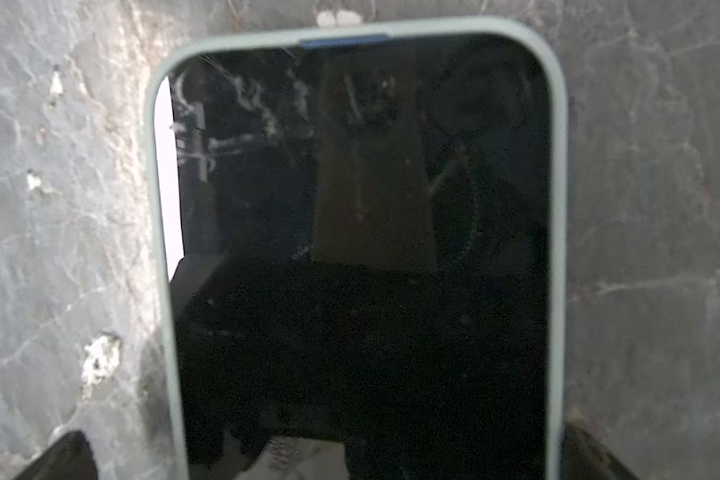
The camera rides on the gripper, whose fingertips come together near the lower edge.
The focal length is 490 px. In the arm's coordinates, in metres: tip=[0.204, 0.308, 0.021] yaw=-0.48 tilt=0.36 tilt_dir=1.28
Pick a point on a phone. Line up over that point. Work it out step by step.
Phone: at (361, 155)
Where the gripper would land: (316, 433)
Gap right in the image ≈ 0.008 m
Gap up in the image ≈ 0.055 m
Image right, in the arm's axes = (cos(yaw), sin(yaw)) = (cos(-0.48), sin(-0.48)) = (0.887, -0.462)
Image up, in the arm's axes = (-sin(yaw), cos(yaw)) = (0.462, 0.887)
Move = gap right × image right + gap up × image up = 0.008 × (0.887, -0.462) + 0.055 × (0.462, 0.887) = (0.033, 0.045) m
New position = tip + move = (0.204, 0.308) + (0.033, 0.045) = (0.237, 0.353) m
Distance to move = √(0.033² + 0.045²) = 0.056 m
Lined up already (within 0.02 m)? 0.056 ≥ 0.02, so no
